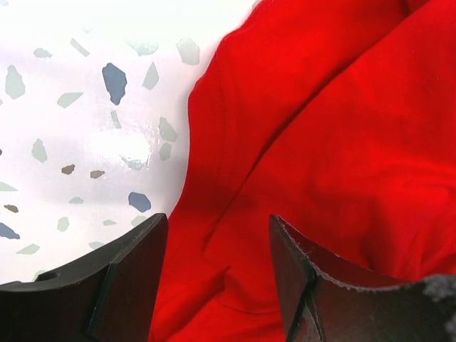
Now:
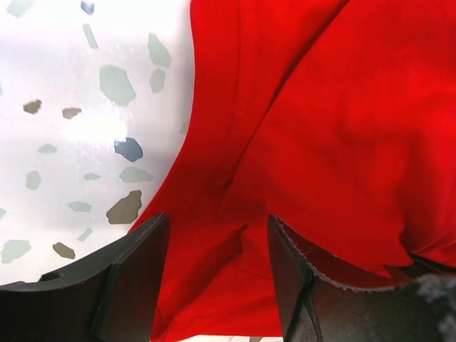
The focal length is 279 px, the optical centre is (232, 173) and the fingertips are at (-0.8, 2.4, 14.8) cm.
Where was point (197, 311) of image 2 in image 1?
[185, 338]
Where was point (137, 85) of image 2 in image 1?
[150, 154]
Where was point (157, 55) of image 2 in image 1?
[166, 133]
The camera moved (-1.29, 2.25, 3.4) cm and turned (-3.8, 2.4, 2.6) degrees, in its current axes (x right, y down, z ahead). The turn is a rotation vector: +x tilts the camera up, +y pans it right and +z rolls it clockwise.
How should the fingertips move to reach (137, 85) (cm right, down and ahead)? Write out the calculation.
In image 1: (150, 154)
Lens distortion: small
Without the rotation = (150, 154) rotated by (3.8, -2.4, -2.6) degrees = (135, 139)
Disparity in y = 139 - 85 = 54 px
Pixels from centre = 139 - 173 = -34 px
Depth = (focal length * move down - pixels from centre * move ahead) / disparity = (279 * 2.25 - (-34) * 3.4) / 54 = (627.75 - (-115.6)) / 54 = 743.35 / 54 = 13.8 cm
Right of the camera = (x - centre x) * depth / focal length = (137 - 232) * 13.8 / 279 = -4.7 cm
Down from the camera = (y - centre y) * depth / focal length = (85 - 173) * 13.8 / 279 = -4.4 cm
From the fingertips = (right, down, depth) - fingertips = (-4.7, -4.4, 13.8) - (-0.8, 2.4, 14.8) = (-3.9, -6.8, -1.0) cm
Would the fingertips close on that exact spot? no
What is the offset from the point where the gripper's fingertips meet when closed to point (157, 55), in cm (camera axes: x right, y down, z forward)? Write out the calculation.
In image 1: (166, 133)
Lens distortion: small
Without the rotation = (166, 133) rotated by (3.8, -2.4, -2.6) degrees = (150, 117)
Disparity in y = 117 - 55 = 62 px
Pixels from centre = 117 - 173 = -56 px
Depth = (focal length * move down - pixels from centre * move ahead) / disparity = (279 * 2.25 - (-56) * 3.4) / 62 = (627.75 - (-190.4)) / 62 = 818.15 / 62 = 13.2 cm
Right of the camera = (x - centre x) * depth / focal length = (157 - 232) * 13.2 / 279 = -3.5 cm
Down from the camera = (y - centre y) * depth / focal length = (55 - 173) * 13.2 / 279 = -5.6 cm
From the fingertips = (right, down, depth) - fingertips = (-3.5, -5.6, 13.2) - (-0.8, 2.4, 14.8) = (-2.7, -8.0, -1.6) cm
Would the fingertips close on that exact spot? no
